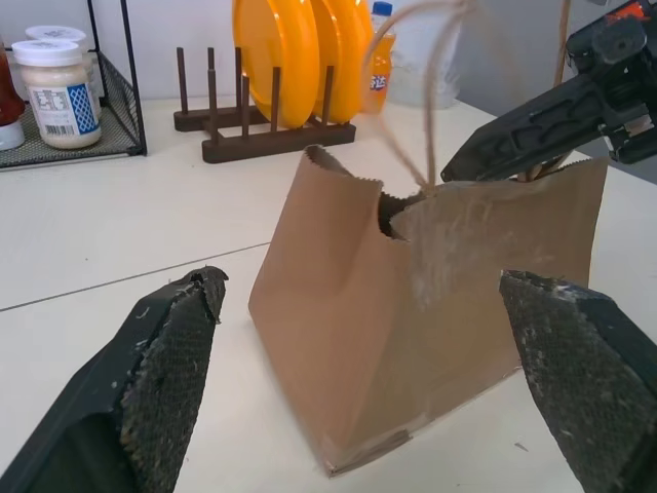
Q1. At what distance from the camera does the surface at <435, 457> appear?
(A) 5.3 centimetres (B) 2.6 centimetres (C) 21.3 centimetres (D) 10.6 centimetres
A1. (C) 21.3 centimetres

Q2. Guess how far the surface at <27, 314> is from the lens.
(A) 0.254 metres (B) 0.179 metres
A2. (A) 0.254 metres

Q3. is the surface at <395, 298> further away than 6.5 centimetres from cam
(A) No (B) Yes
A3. (B) Yes

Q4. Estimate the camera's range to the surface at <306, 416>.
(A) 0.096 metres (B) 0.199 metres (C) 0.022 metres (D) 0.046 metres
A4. (B) 0.199 metres

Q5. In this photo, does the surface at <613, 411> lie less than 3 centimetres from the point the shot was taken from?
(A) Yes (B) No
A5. (B) No

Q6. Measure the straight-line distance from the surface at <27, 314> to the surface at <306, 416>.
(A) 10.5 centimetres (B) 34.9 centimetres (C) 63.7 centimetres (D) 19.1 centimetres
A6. (D) 19.1 centimetres

